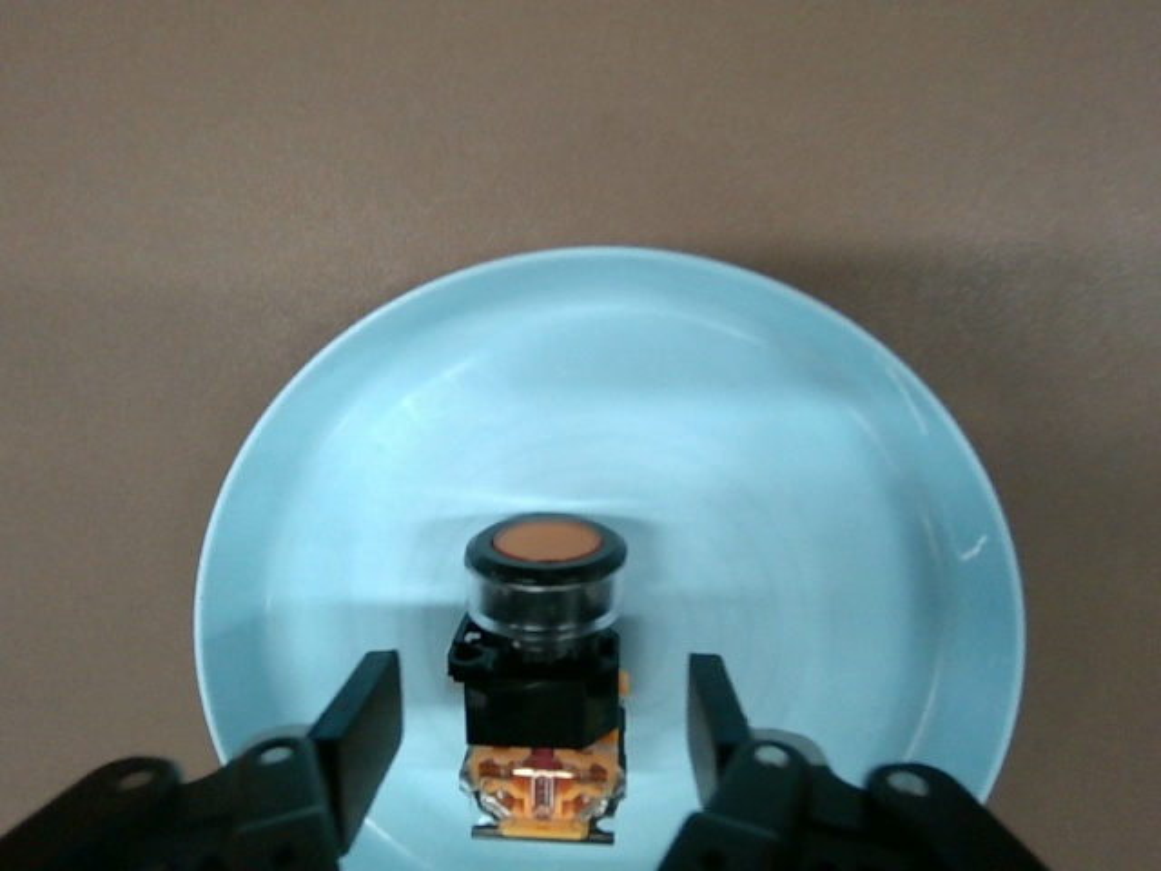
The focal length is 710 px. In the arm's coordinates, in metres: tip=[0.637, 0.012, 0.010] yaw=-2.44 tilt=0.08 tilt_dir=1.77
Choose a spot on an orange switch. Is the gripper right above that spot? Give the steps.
Orange switch: pixel (541, 626)
Spot straight below the gripper: (542, 709)
Offset right in the image: about 0.003 m
Offset up in the image: about 0.029 m
Image right, in the arm's axes = (cos(yaw), sin(yaw)) = (cos(-2.44), sin(-2.44)) = (-0.764, -0.645)
Image up, in the arm's axes = (-sin(yaw), cos(yaw)) = (0.645, -0.764)
Move = offset right * image right + offset up * image up = 0.003 * (-0.764, -0.645) + 0.029 * (0.645, -0.764) = (0.016, -0.024) m
Target = tip + move = (0.637, 0.012) + (0.016, -0.024) = (0.653, -0.012) m
Length of the move = sqrt(0.016^2 + (-0.024)^2) = 0.029 m
Lined up (within 0.02 m)? 0.029 >= 0.02, so no
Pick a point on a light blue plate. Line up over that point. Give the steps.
Light blue plate: pixel (726, 418)
Spot straight below the gripper: (542, 709)
Offset right in the image: about 0.043 m
Offset up in the image: about 0.067 m
Image right, in the arm's axes = (cos(yaw), sin(yaw)) = (cos(-2.44), sin(-2.44)) = (-0.764, -0.645)
Image up, in the arm's axes = (-sin(yaw), cos(yaw)) = (0.645, -0.764)
Move = offset right * image right + offset up * image up = 0.043 * (-0.764, -0.645) + 0.067 * (0.645, -0.764) = (0.010, -0.079) m
Target = tip + move = (0.637, 0.012) + (0.010, -0.079) = (0.647, -0.067) m
Length of the move = sqrt(0.010^2 + (-0.079)^2) = 0.080 m
Already lined up (within 0.02 m)? 0.080 >= 0.02, so no
